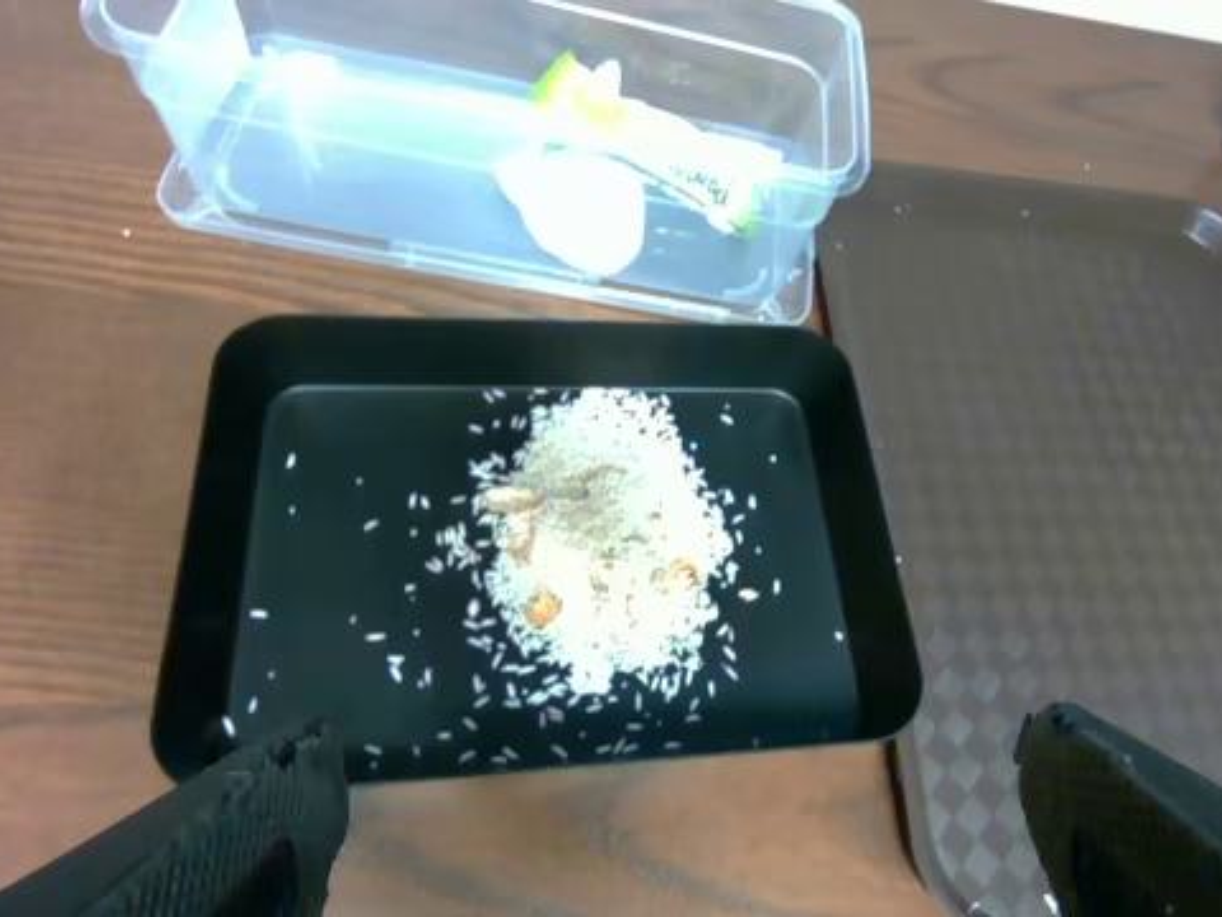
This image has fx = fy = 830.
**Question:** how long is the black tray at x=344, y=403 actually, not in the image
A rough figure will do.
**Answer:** About 274 millimeters

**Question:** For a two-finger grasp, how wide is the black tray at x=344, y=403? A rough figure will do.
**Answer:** About 186 millimeters

